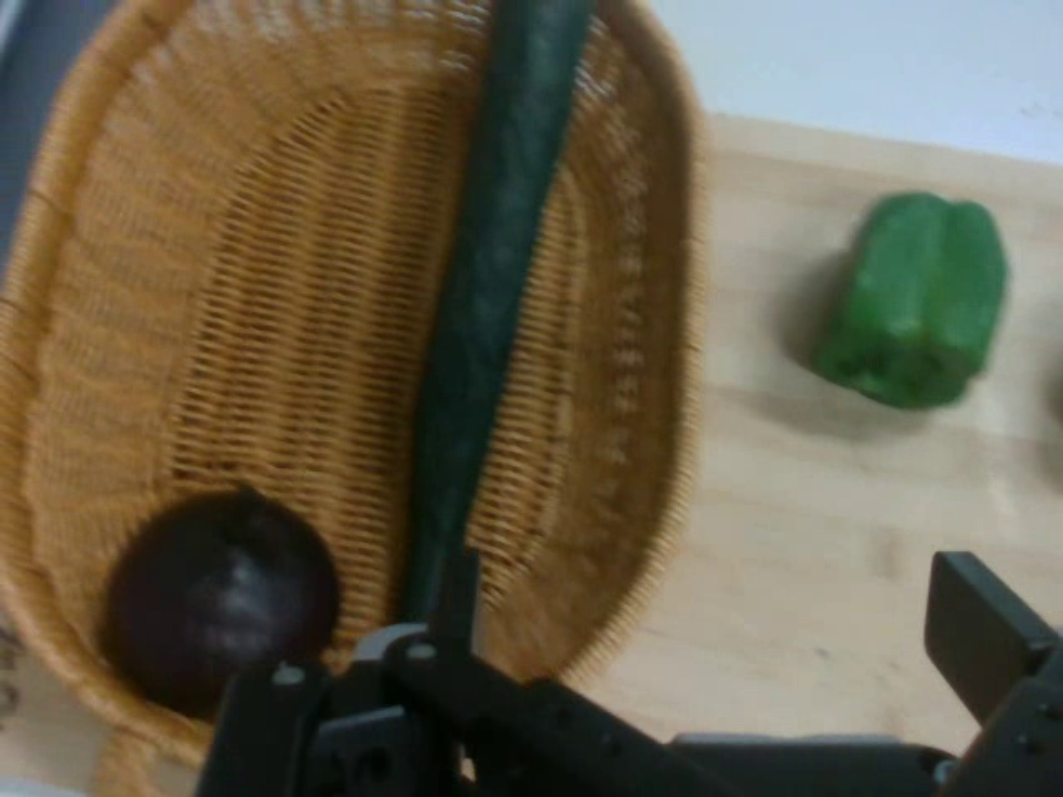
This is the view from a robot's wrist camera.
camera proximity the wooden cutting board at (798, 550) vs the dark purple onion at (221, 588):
dark purple onion
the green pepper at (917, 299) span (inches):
3.5
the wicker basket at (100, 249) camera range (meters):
0.422
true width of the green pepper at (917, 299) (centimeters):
6.2
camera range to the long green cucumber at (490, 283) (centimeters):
38.2
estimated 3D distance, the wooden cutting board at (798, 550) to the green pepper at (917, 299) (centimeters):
11.2
